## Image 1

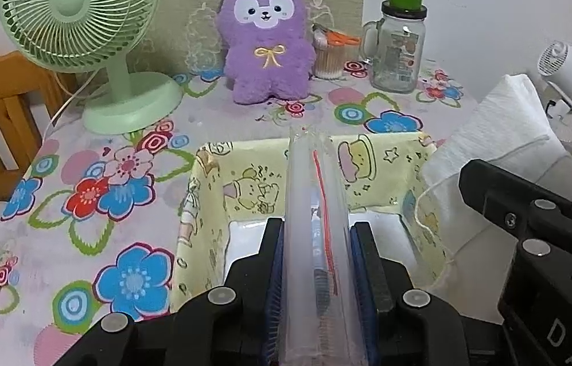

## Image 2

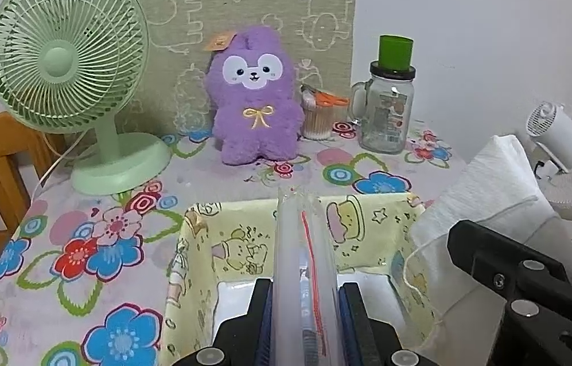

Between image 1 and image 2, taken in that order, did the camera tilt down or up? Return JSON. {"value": "up"}
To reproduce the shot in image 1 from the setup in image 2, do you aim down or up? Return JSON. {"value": "down"}
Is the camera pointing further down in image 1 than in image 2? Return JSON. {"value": "yes"}
